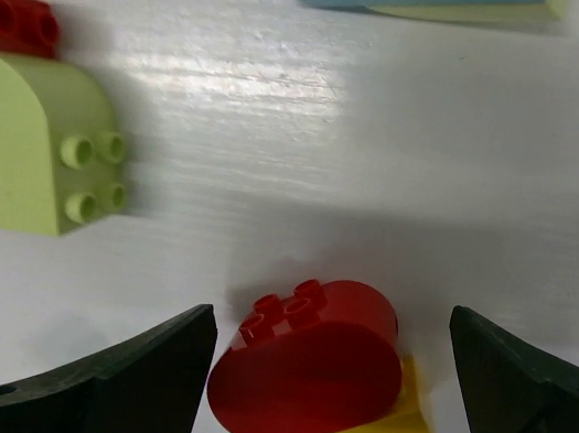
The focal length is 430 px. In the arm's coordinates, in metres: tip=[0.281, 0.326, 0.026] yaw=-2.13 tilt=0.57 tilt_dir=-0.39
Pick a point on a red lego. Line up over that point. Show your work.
Red lego: pixel (310, 369)
Going straight down, the gripper lands at: (331, 316)
Offset right in the picture: about -0.003 m
Offset up in the picture: about -0.005 m
Picture right, in the arm's axes = (cos(yaw), sin(yaw)) = (cos(-2.13), sin(-2.13)) = (-0.531, -0.848)
Picture up, in the arm's axes = (-sin(yaw), cos(yaw)) = (0.848, -0.531)
Move = offset right * picture right + offset up * picture up = -0.003 * (-0.531, -0.848) + (-0.005) * (0.848, -0.531) = (-0.003, 0.005) m
Goal = tip + move = (0.281, 0.326) + (-0.003, 0.005) = (0.278, 0.331) m
Length of the move = sqrt((-0.003)^2 + 0.005^2) = 0.006 m
Lined up already (within 0.02 m)? 0.006 < 0.02, so yes
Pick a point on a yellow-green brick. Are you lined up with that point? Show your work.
Yellow-green brick: pixel (55, 145)
Going straight down, the gripper lands at: (331, 316)
Offset right in the picture: about -0.070 m
Offset up in the picture: about 0.059 m
Picture right, in the arm's axes = (cos(yaw), sin(yaw)) = (cos(-2.13), sin(-2.13)) = (-0.531, -0.848)
Picture up, in the arm's axes = (-sin(yaw), cos(yaw)) = (0.848, -0.531)
Move = offset right * picture right + offset up * picture up = -0.070 * (-0.531, -0.848) + 0.059 * (0.848, -0.531) = (0.087, 0.028) m
Goal = tip + move = (0.281, 0.326) + (0.087, 0.028) = (0.368, 0.354) m
Length of the move = sqrt(0.087^2 + 0.028^2) = 0.091 m
Lined up (within 0.02 m)? 0.091 >= 0.02, so no
